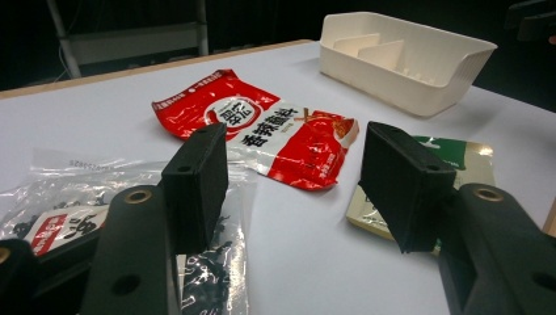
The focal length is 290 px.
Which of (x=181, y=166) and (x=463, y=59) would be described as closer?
(x=181, y=166)

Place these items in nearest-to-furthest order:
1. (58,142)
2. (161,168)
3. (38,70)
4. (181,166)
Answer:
(181,166) < (161,168) < (58,142) < (38,70)

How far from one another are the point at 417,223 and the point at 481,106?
486 mm

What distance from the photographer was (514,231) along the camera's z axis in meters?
0.06

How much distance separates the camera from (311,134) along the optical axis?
0.32 m

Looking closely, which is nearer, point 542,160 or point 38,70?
point 542,160

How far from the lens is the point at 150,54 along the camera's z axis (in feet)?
5.72

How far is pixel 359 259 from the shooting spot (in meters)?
0.21

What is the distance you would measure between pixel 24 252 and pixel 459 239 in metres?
0.10

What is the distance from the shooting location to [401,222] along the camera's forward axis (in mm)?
84

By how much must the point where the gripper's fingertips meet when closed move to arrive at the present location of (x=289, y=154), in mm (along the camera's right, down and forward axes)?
(6, 1, 178)

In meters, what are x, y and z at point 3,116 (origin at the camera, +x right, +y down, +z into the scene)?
(-0.309, -0.047, 0.318)

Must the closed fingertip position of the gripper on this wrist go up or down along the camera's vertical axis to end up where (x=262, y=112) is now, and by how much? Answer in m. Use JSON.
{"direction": "up", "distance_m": 0.054}

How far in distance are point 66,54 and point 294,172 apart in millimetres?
1628

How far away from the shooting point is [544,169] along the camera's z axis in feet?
1.07

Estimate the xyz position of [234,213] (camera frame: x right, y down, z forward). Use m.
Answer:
(-0.035, 0.045, 0.229)

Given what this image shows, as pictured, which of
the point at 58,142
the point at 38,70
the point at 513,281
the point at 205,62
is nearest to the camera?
the point at 513,281

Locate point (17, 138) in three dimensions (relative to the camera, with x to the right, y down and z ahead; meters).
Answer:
(-0.266, -0.020, 0.288)

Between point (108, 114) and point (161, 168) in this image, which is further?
point (108, 114)

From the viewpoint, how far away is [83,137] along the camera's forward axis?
29.9 centimetres

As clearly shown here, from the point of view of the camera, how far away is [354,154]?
32.1cm

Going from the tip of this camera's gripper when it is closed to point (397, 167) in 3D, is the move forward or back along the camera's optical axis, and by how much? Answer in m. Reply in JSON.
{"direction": "back", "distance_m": 0.022}

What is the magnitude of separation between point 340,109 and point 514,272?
1.212 ft

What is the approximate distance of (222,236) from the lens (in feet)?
0.67

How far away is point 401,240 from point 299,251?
138mm

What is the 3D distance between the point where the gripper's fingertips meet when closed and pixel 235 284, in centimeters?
11.1

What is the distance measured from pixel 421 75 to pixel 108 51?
166.4cm
